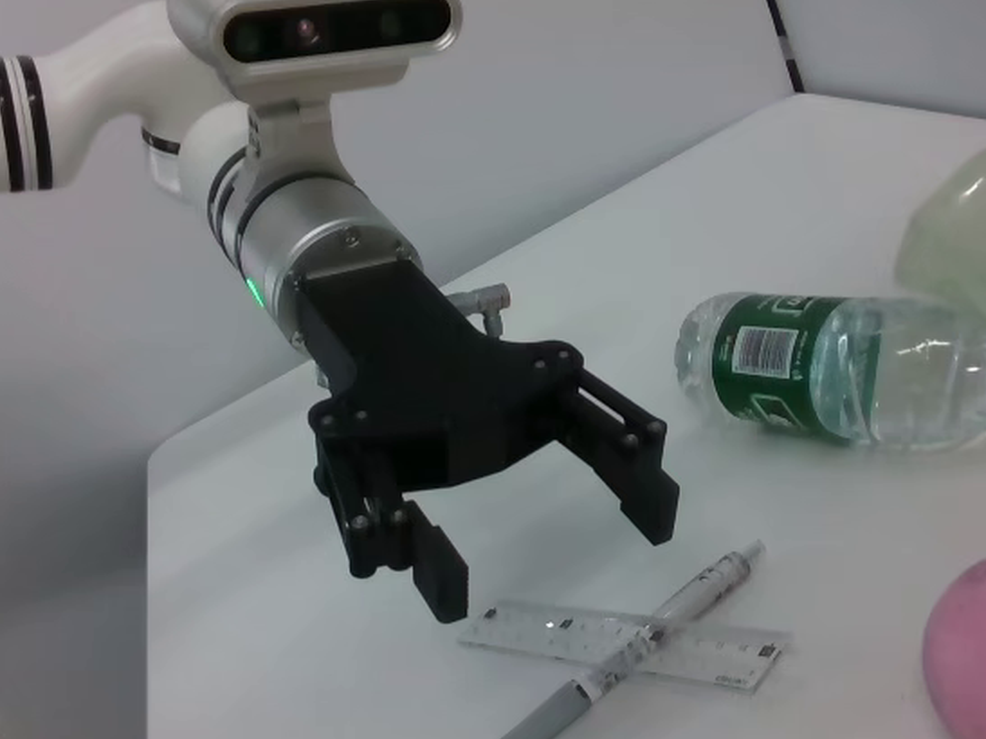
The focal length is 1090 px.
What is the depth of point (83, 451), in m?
0.85
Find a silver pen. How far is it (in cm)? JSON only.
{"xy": [575, 698], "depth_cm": 40.4}
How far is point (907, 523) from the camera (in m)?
0.42
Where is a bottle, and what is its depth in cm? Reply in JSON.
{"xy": [887, 374], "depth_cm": 42.9}
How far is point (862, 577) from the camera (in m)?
0.41
